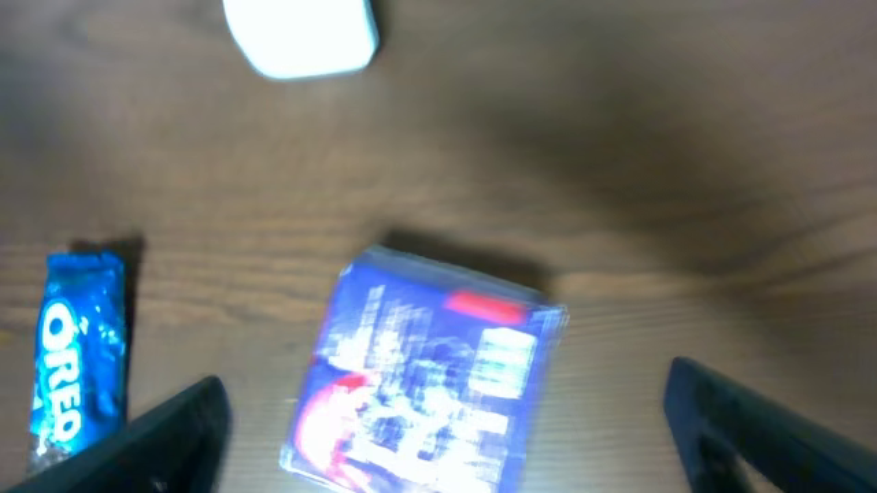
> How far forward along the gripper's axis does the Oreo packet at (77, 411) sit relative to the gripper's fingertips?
13.6 cm
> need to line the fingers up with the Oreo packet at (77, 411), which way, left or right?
left
